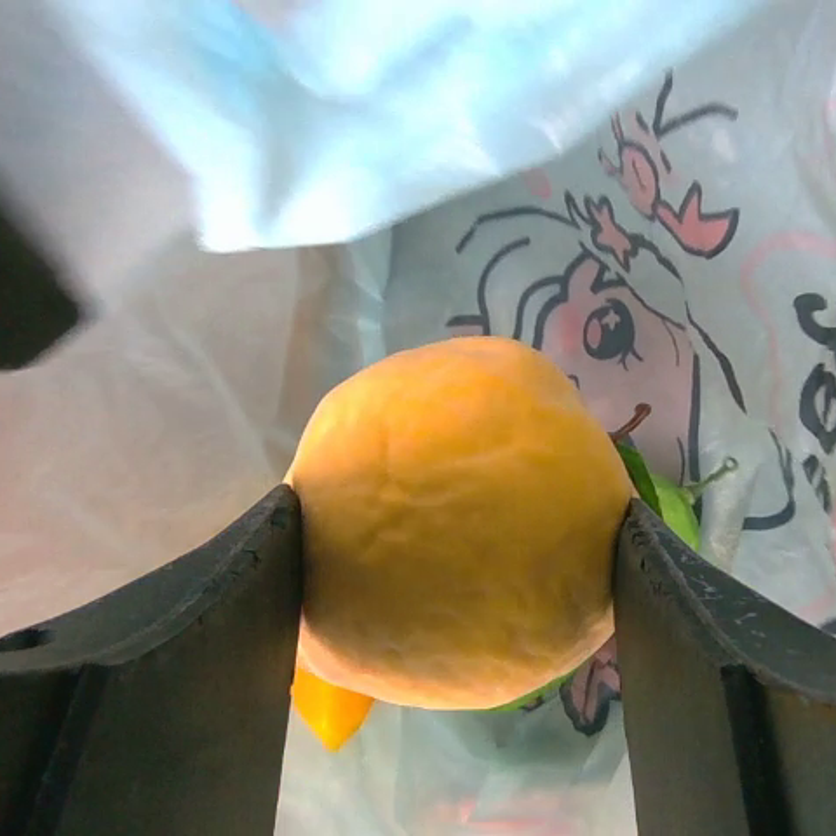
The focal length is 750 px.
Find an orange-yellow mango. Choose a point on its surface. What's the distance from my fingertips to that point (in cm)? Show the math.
Where the fingertips would meet: at (470, 511), depth ≈ 14.9 cm
Orange-yellow mango: at (462, 558), depth ≈ 12.3 cm
Forward = object depth − fingertip depth = 12.3 − 14.9 = -2.6 cm
Right of the fingertips ≈ 0.0 cm
Down from the fingertips ≈ 0.5 cm
Total distance = √(forward² + right² + down²) = √((-2.6)² + 0.0² + 0.5²) = 2.6 cm
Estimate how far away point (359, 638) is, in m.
0.13
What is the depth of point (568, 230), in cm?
30.9
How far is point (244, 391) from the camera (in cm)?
32.6
